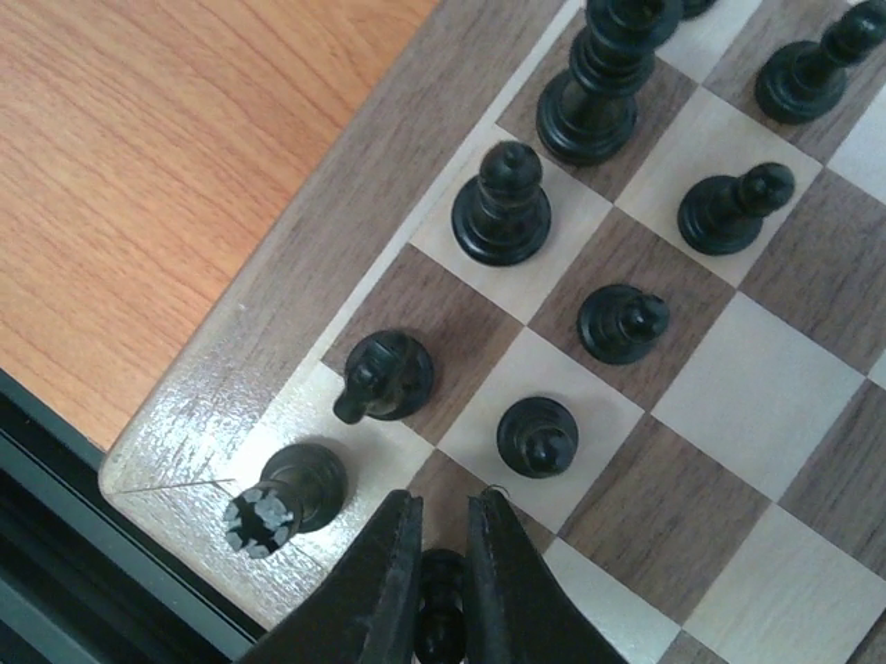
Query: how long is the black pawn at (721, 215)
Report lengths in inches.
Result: 0.9 inches
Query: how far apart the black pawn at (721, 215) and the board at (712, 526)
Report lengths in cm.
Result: 6.0 centimeters
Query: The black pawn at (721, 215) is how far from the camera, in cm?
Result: 9.8 centimeters
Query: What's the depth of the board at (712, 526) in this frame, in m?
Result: 0.106 meters
